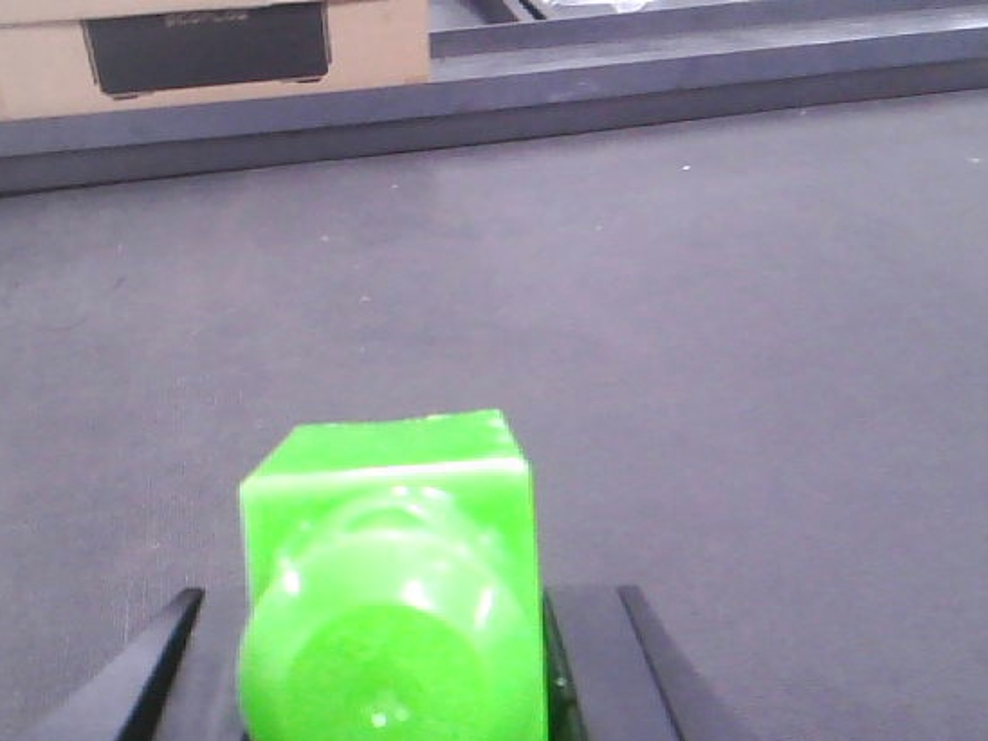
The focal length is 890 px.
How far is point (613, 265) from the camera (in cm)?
83.3
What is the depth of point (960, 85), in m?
1.125
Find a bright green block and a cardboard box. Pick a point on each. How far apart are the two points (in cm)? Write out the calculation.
Bright green block: at (393, 648), depth ≈ 8.7 cm
Cardboard box: at (49, 58), depth ≈ 93.2 cm
Offset in the image plane ≈ 51.5 cm
Depth offset = 93.2 − 8.7 = 84.5 cm
Total distance = √(offset in the image plane² + depth offset²) = √(51.5² + 84.5²) = 99.0 cm
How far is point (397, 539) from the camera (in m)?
0.094
